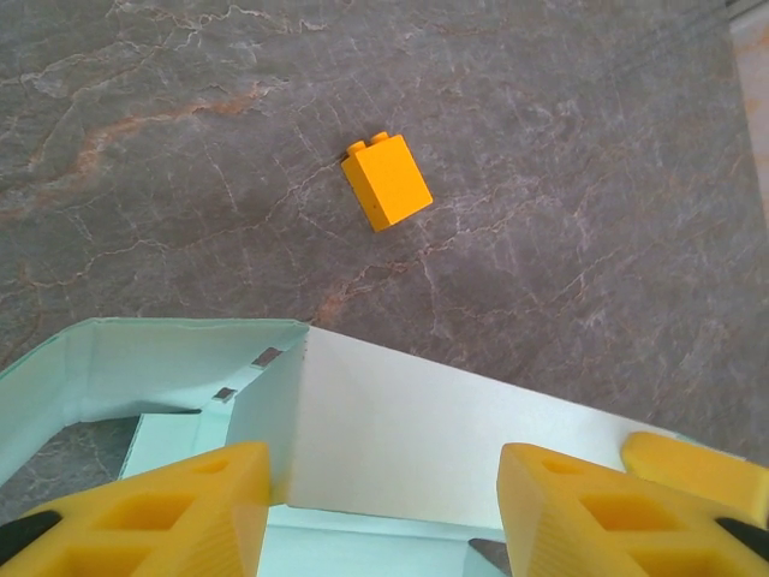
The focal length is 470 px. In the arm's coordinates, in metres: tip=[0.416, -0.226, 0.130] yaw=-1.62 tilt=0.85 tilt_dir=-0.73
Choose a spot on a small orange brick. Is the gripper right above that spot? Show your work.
Small orange brick: pixel (387, 180)
Spot straight below the gripper: (362, 458)
Gap right in the picture ≈ 0.070 m
Gap up in the picture ≈ 0.110 m
Picture right, in the arm's axes = (cos(yaw), sin(yaw)) = (cos(-1.62), sin(-1.62)) = (-0.049, -0.999)
Picture up, in the arm's axes = (-sin(yaw), cos(yaw)) = (0.999, -0.049)
Move = gap right · picture right + gap up · picture up = 0.070 · (-0.049, -0.999) + 0.110 · (0.999, -0.049) = (0.106, -0.075) m
Target = tip + move = (0.416, -0.226) + (0.106, -0.075) = (0.522, -0.301) m
Distance to move = √(0.106² + (-0.075)²) = 0.130 m
Lined up (within 0.02 m)? 0.130 ≥ 0.02, so no
